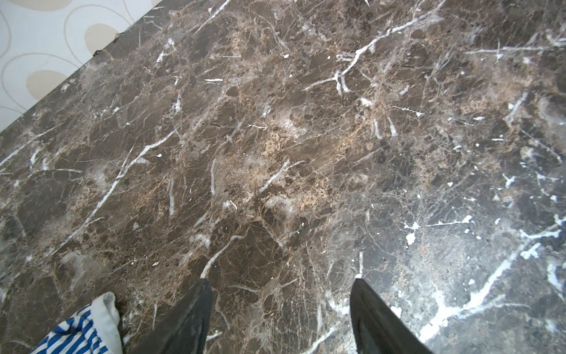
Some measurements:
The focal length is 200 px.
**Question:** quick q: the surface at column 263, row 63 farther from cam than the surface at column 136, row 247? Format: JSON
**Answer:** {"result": true}

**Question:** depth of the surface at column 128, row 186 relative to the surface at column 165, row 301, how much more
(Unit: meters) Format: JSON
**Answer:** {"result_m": 0.040}

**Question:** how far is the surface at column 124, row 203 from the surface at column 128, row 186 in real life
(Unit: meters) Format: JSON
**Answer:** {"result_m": 0.020}

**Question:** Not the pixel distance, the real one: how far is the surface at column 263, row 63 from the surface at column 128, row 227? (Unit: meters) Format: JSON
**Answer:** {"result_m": 0.254}

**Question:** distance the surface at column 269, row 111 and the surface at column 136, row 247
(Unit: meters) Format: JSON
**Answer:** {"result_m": 0.214}

